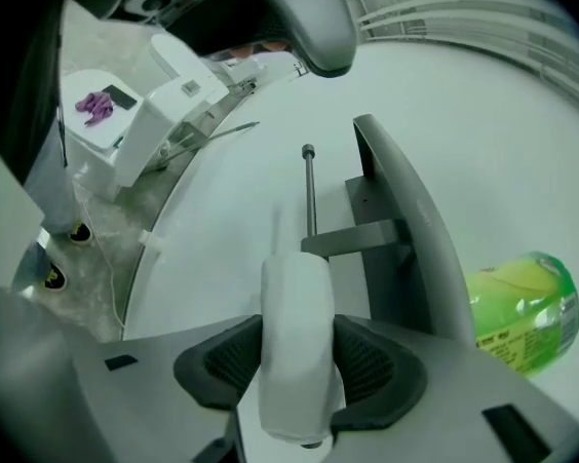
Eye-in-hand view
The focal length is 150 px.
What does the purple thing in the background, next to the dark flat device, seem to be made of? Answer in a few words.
Soft cloth or fabric

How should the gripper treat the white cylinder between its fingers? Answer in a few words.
Hold it gently, without crushing

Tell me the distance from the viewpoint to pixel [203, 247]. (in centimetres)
34.7

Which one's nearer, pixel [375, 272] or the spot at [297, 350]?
spot at [297, 350]

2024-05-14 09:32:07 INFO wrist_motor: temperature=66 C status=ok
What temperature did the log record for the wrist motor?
The log recorded a wrist motor temperature of 66 C.

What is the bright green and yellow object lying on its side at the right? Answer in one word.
Bottle

